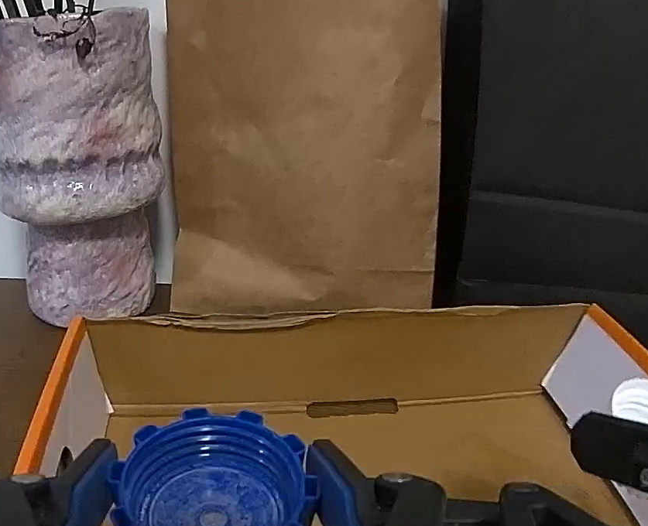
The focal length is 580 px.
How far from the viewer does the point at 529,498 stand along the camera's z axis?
3.70 inches

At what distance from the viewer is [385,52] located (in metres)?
0.398

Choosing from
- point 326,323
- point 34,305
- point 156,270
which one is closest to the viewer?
point 326,323

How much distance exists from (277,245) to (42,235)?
0.180 meters

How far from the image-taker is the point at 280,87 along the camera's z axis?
0.409 metres

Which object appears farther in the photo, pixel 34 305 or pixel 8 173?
pixel 34 305

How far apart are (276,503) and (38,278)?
1.146 ft

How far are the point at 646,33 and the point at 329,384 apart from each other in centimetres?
33.3

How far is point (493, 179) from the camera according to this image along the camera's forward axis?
0.382 metres

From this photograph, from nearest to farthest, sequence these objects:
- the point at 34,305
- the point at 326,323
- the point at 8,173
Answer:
the point at 326,323 < the point at 8,173 < the point at 34,305

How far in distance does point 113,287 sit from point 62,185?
0.313ft

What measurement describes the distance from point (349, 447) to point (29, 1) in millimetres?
365

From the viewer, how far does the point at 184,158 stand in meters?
0.440

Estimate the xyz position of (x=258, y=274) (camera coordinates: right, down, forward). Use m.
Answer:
(-0.051, 0.009, 0.448)

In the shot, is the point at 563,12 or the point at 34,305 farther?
the point at 34,305

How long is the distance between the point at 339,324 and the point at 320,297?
0.106 metres

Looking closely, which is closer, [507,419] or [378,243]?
[507,419]

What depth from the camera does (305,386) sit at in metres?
0.349

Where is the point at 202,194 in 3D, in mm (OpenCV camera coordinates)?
(-94, -55, 446)

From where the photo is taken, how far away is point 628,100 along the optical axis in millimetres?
361

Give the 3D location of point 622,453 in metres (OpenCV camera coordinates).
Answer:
(0.085, 0.049, 0.138)

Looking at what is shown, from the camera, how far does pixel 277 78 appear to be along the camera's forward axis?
1.337 ft

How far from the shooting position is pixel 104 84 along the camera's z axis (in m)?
0.353
